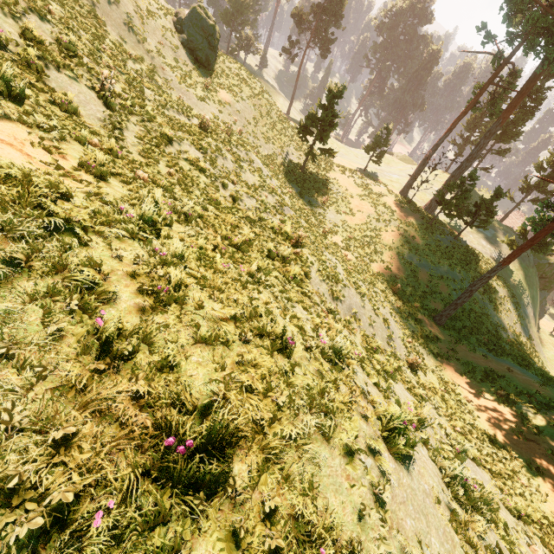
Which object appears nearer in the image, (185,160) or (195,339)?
(195,339)

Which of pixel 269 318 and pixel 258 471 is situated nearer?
pixel 258 471

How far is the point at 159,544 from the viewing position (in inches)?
64.5

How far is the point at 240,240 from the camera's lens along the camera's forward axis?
26.9ft

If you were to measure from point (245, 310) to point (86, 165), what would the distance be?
455 cm

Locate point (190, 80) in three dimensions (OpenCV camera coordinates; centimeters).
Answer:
(-686, -1553, 2184)

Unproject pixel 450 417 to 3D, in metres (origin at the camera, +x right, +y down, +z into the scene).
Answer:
(8.06, 6.53, 12.86)

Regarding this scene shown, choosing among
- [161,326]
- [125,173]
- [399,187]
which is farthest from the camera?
[399,187]

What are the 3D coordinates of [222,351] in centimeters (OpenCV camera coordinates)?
(-56, 77, 289)

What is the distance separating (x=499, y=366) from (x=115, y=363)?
2354cm

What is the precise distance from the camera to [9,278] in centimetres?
226

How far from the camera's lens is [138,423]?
1.94 meters

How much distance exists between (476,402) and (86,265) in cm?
1893

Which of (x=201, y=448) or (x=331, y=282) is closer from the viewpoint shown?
(x=201, y=448)

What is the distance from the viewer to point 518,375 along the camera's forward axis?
58.0 ft

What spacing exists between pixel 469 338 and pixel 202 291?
79.0 ft

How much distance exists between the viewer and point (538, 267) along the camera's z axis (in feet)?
120

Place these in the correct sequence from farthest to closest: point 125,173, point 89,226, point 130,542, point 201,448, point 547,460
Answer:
point 547,460
point 125,173
point 89,226
point 201,448
point 130,542

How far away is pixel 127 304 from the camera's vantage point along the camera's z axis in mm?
2727

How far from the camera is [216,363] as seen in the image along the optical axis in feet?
8.96

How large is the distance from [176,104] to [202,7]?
14.4 m

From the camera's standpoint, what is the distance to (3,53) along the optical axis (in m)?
6.67

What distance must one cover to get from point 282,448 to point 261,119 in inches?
1276
